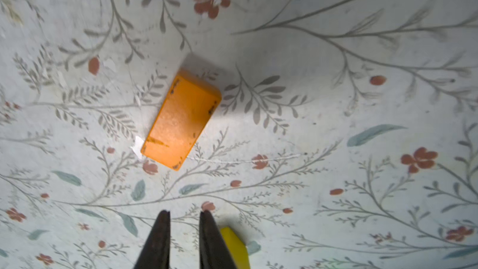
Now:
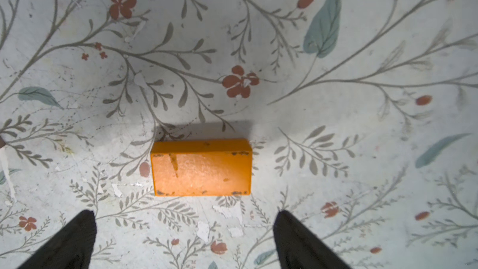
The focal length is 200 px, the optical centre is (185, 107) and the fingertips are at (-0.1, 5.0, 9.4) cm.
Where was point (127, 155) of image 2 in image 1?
[78, 43]
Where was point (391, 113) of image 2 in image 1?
[344, 84]
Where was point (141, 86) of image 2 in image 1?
out of view
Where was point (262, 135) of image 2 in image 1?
[218, 67]
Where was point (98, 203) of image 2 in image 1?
[40, 87]
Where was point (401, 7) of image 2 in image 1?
out of view
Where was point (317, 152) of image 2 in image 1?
[264, 102]
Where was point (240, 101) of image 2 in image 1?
[205, 20]
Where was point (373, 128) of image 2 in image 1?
[323, 93]
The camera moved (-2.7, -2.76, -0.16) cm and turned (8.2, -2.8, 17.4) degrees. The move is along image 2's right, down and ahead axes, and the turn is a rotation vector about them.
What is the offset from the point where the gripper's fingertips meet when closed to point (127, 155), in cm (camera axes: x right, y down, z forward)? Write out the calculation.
Same point in image 1: (78, 43)
Lens distortion: small, but non-square pixels can throw off triangulation
Depth ≈ 13.0 cm
Right of the camera ≈ -3.8 cm
Down from the camera ≈ 2.9 cm
From the fingertips = (right, down, depth) - fingertips = (-3.8, 2.9, 13.0) - (-0.1, 5.0, 9.4) = (-3.7, -2.1, 3.6) cm
Between the fingers? no
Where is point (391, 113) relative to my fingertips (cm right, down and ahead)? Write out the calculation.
Same point in image 1: (344, 84)
Lens distortion: small
Without the rotation = (344, 84) rotated by (-8.2, 2.8, -17.4) degrees = (346, 63)
Parallax in y = 63 - 113 = -50 px
Pixels from centre = 63 - 107 = -44 px
Depth = (focal length · move down - pixels from centre · move ahead) / parallax = (200 · (-2.76) - (-44) · (-0.16)) / (-50) = (-552 - 7.04) / (-50) = -559.04 / (-50) = 11.2 cm
Right of the camera = (x - centre x) · depth / focal length = (391 - 185) · 11.2 / 200 = 11.5 cm
Down from the camera = (y - centre y) · depth / focal length = (113 - 107) · 11.2 / 200 = 0.3 cm
From the fingertips = (right, down, depth) - fingertips = (11.5, 0.3, 11.2) - (-0.1, 5.0, 9.4) = (11.6, -4.7, 1.8) cm
Between the fingers? no
